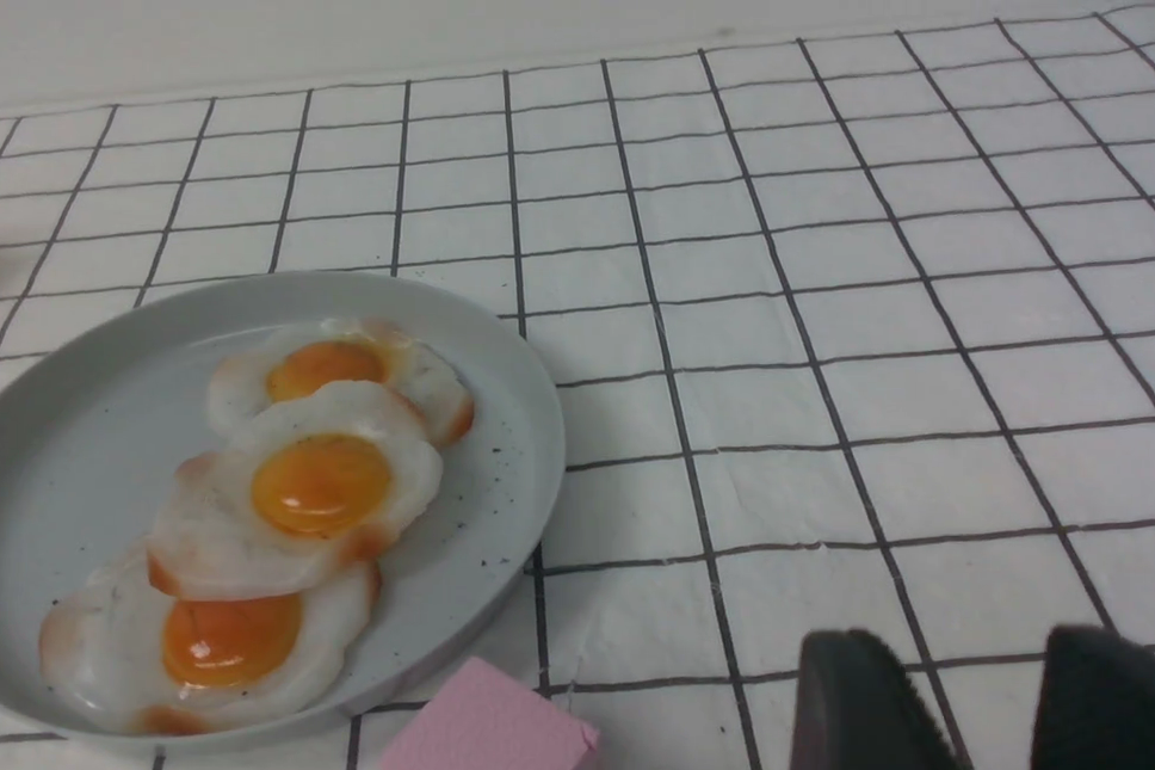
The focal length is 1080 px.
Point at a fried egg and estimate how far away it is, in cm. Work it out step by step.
Location: (316, 353)
Edge pixels: (213, 374), (463, 386)
Span in the image = sqrt((463 - 213)^2 + (386 - 374)^2) = 250 px
Real span ≈ 8.4 cm
Depth = focal length * real span / span in the image = 1080 * 8.4 / 250 = 36.3 cm
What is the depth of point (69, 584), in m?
0.308
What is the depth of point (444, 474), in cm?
32.9
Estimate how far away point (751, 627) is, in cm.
28.0
